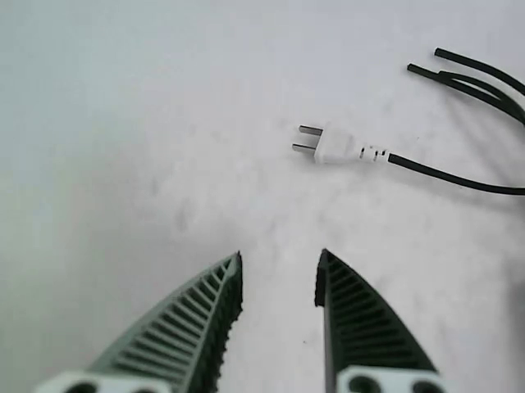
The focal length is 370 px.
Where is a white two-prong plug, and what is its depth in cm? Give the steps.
Position in the image: (338, 146)
Edge pixels: (339, 163), (342, 131)
Size in the image = √((342 - 339)² + (163 - 131)²) = 32 px
Physical size ≈ 1.6 cm
Distance = focal length × physical size / size in the image = 370 × 1.6 / 32 = 18.5 cm
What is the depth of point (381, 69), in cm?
20.5
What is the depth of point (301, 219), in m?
0.18
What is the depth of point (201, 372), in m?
0.08
